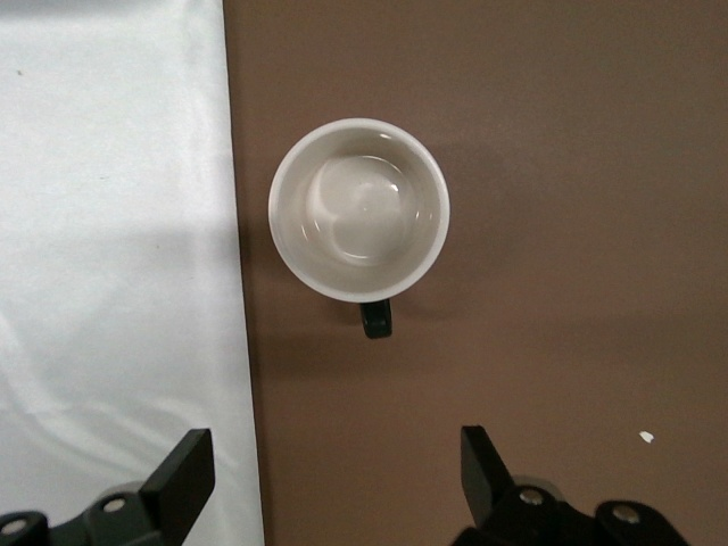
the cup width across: 10 cm
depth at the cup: 31 cm
